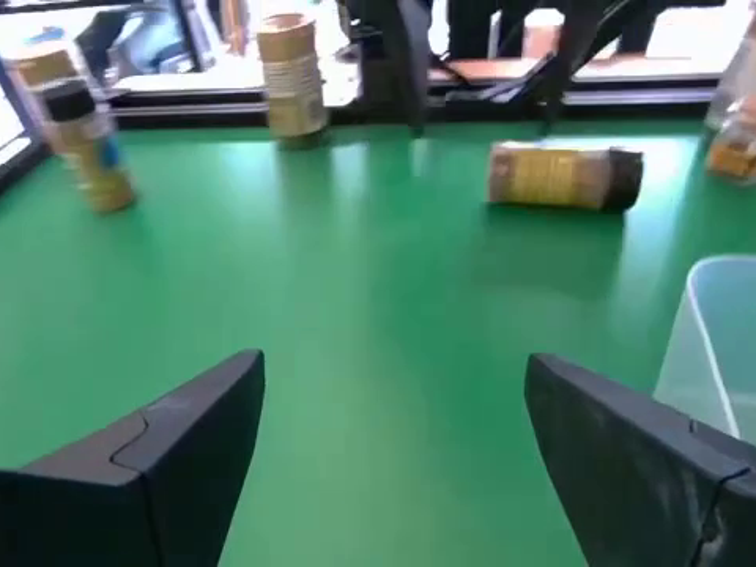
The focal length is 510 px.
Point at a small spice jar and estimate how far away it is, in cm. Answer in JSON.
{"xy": [748, 140], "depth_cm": 36.9}
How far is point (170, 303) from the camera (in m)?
0.352
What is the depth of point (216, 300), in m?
0.348
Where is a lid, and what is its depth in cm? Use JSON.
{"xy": [626, 159], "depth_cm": 34.7}
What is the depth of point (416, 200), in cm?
41.2
